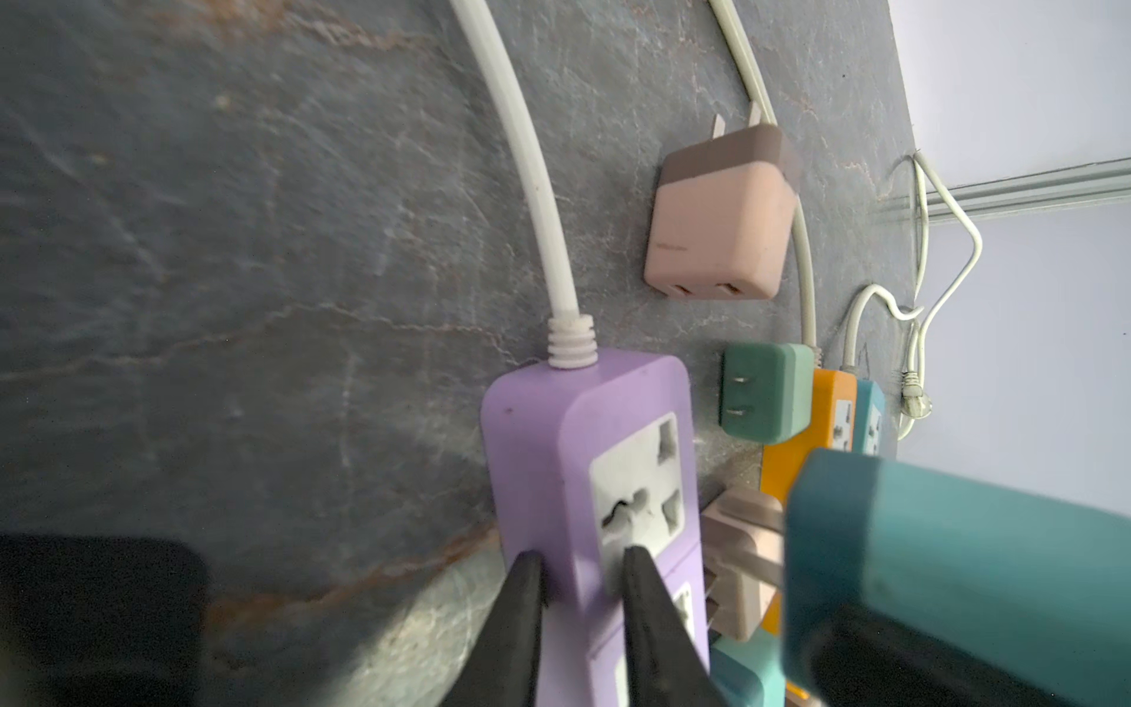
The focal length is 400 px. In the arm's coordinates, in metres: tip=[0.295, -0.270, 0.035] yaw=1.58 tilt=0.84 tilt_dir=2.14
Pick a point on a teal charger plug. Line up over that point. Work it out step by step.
Teal charger plug: pixel (949, 551)
Where the gripper would land: (569, 577)
Gap right in the picture ≈ 0.016 m
Gap up in the picture ≈ 0.025 m
Picture right, in the arm's axes = (cos(yaw), sin(yaw)) = (cos(1.58), sin(1.58)) = (-0.009, 1.000)
Picture up, in the arm's axes = (-sin(yaw), cos(yaw)) = (-1.000, -0.009)
Move = gap right · picture right + gap up · picture up = 0.016 · (-0.009, 1.000) + 0.025 · (-1.000, -0.009) = (-0.025, 0.016) m
Goal = tip + move = (0.295, -0.270) + (-0.025, 0.016) = (0.270, -0.254) m
Length of the move = √((-0.025)² + 0.016²) = 0.030 m
Lined up already (within 0.02 m)? 0.030 ≥ 0.02, so no
